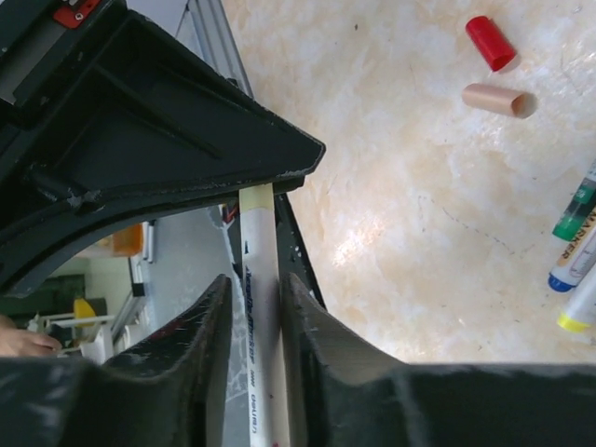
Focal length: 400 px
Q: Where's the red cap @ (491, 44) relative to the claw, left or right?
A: right
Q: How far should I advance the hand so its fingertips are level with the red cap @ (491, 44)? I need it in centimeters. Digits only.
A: 12.7
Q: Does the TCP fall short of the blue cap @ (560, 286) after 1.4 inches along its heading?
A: No.
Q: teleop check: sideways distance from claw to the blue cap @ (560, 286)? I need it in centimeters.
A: 13.8 to the right
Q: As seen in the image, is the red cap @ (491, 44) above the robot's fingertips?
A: Yes.
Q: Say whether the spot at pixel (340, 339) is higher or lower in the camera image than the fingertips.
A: Lower.
